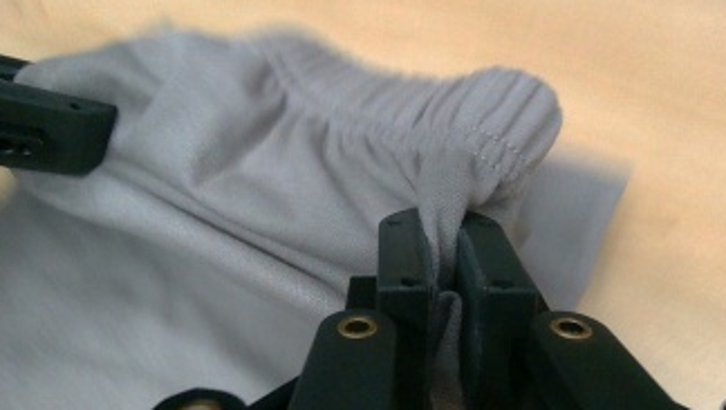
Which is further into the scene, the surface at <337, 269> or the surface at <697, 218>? The surface at <697, 218>.
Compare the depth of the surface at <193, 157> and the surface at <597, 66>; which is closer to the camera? The closer one is the surface at <193, 157>.
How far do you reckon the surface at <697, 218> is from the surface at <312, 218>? Best guess: 13.3 cm.
